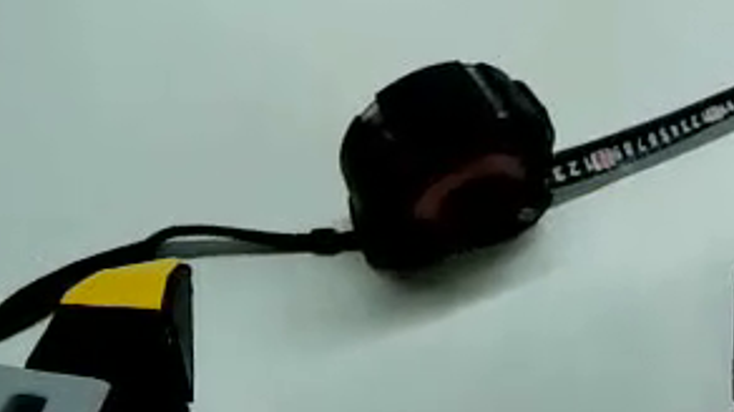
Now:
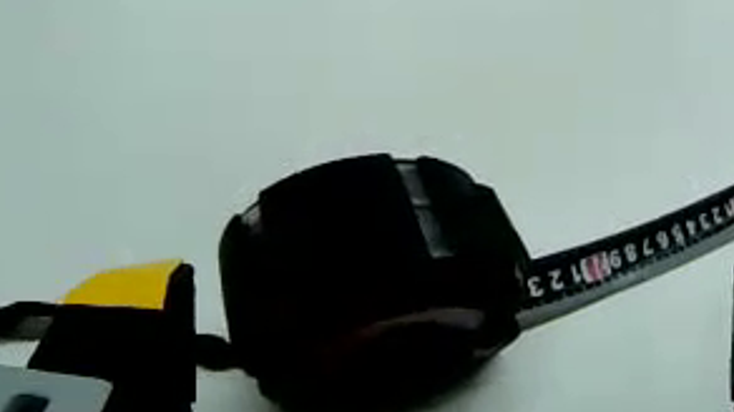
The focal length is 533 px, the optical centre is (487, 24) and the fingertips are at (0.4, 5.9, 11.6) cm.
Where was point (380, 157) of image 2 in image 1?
[453, 63]
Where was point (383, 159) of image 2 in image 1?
[455, 64]
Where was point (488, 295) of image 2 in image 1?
[530, 156]
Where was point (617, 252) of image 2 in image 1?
[617, 148]
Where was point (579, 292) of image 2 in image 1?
[592, 177]
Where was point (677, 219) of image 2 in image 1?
[662, 124]
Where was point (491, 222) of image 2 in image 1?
[530, 101]
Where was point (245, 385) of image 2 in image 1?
[354, 262]
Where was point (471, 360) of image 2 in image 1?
[517, 223]
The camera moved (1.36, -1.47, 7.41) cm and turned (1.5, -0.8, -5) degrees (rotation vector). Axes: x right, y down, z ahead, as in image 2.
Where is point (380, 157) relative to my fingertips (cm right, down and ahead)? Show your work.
Same point in image 1: (453, 63)
Lens distortion: small
Without the rotation = (453, 63) rotated by (-1.5, 0.8, 5) degrees = (457, 74)
Disparity in y = 74 - 157 = -83 px
Pixels from centre = 74 - 24 = 50 px
Depth = (focal length × move down - pixels from centre × move ahead) / disparity = (533 × (-1.47) - 50 × 7.41) / (-83) = (-783.51 - 370.5) / (-83) = -1154.01 / (-83) = 13.9 cm
Right of the camera ≈ -2.9 cm
Down from the camera ≈ 3.6 cm
From the fingertips = (right, down, depth) - fingertips = (-2.9, 3.6, 13.9) - (0.4, 5.9, 11.6) = (-3.3, -2.3, 2.3) cm
Between the fingers? no
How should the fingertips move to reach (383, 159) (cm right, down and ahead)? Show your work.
Same point in image 1: (455, 64)
Lens distortion: small
Without the rotation = (455, 64) rotated by (-1.5, 0.8, 5) degrees = (458, 75)
Disparity in y = 75 - 159 = -84 px
Pixels from centre = 75 - 24 = 51 px
Depth = (focal length × move down - pixels from centre × move ahead) / disparity = (533 × (-1.47) - 51 × 7.41) / (-84) = (-783.51 - 377.91) / (-84) = -1161.42 / (-84) = 13.8 cm
Right of the camera = (x - centre x) × depth / focal length = (383 - 487) × 13.8 / 533 = -2.7 cm
Down from the camera = (y - centre y) × depth / focal length = (159 - 24) × 13.8 / 533 = 3.5 cm
From the fingertips = (right, down, depth) - fingertips = (-2.7, 3.5, 13.8) - (0.4, 5.9, 11.6) = (-3.1, -2.4, 2.2) cm
Between the fingers? no
